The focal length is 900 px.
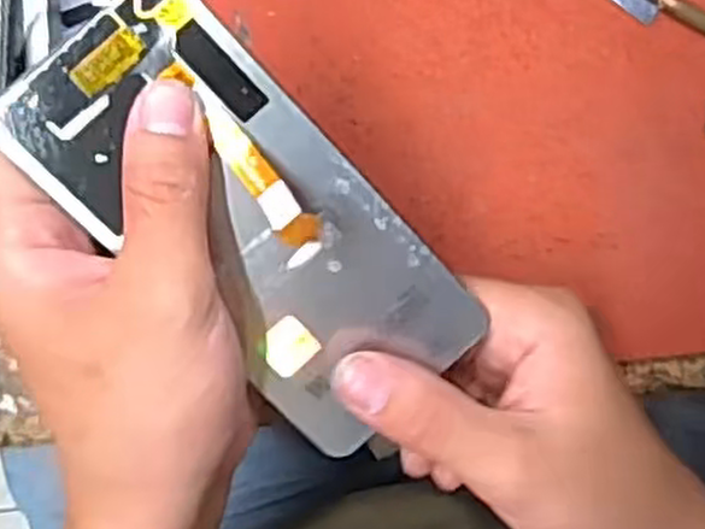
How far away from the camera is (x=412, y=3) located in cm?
38.7

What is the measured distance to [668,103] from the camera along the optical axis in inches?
14.99

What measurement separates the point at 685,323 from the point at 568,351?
0.114 m

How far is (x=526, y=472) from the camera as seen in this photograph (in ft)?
0.936

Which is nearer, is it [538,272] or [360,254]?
[360,254]

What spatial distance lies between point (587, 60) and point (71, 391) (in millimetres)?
253

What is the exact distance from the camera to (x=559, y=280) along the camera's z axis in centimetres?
38.5

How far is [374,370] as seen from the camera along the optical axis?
0.944 feet

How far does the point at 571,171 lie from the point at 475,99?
0.053 meters

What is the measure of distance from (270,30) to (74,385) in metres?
0.188

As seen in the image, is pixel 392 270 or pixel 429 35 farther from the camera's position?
pixel 429 35

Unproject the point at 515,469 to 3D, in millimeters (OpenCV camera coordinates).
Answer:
(52, 64, 285)

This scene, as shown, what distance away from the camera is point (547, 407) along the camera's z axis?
0.295m

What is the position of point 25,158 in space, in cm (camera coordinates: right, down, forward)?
(-9.5, -3.2, 27.1)

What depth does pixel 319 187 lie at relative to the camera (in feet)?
0.922

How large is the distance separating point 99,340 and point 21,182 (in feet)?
0.173

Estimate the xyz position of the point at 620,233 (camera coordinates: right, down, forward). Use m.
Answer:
(0.117, -0.014, 0.382)

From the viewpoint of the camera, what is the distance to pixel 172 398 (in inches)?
10.05

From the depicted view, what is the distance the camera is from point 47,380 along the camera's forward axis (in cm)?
26.3

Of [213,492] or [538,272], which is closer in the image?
[213,492]

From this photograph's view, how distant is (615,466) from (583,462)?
0.043 ft
